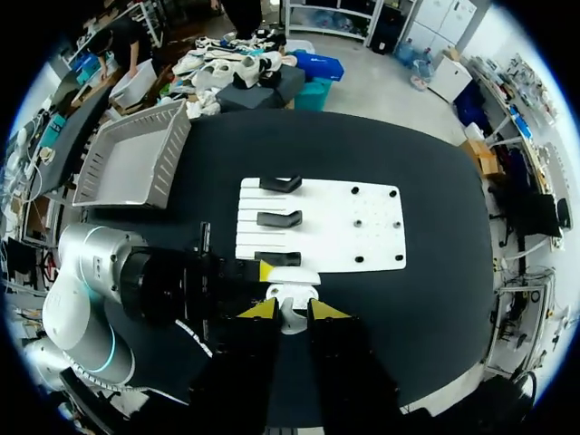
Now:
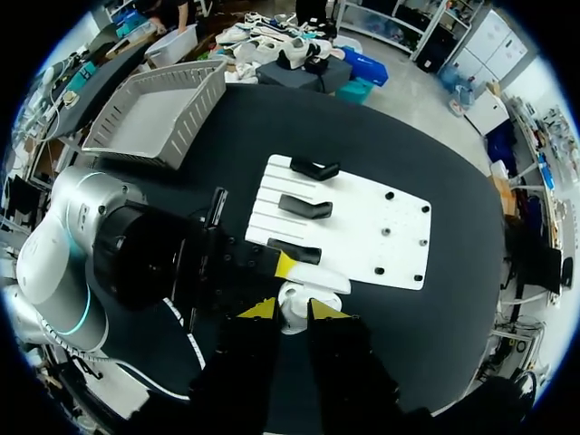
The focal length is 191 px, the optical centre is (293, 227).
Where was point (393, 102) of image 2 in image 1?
[355, 92]
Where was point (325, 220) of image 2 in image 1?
[300, 226]
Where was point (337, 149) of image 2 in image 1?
[301, 159]
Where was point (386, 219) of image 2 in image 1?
[356, 212]
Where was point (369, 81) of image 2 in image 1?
[326, 78]
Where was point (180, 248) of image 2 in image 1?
[184, 276]
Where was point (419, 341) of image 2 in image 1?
[416, 314]
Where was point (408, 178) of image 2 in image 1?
[372, 170]
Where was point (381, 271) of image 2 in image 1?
[361, 259]
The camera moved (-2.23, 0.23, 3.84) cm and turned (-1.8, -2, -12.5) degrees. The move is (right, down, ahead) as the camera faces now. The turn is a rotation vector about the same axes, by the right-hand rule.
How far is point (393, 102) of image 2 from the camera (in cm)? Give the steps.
Same point in image 1: (355, 92)
Lens distortion: too large to triangulate
Depth by eye ≈ 129.0 cm
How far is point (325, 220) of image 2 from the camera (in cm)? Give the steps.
Same point in image 1: (300, 226)
Lens distortion: small
With the camera's turn undone = (300, 226) rotated by (1.8, 2, 12.5) degrees = (307, 222)
Parallax in x = 307 − 325 = -18 px
Pixels from centre = 307 − 293 = 14 px
Depth = (focal length × move right − pixels from centre × move ahead) ÷ parallax = (191 × (-2.23) − 14 × 3.84) ÷ (-18) = (-425.93 − 53.76) ÷ (-18) = -479.69 ÷ (-18) = 26.6 cm
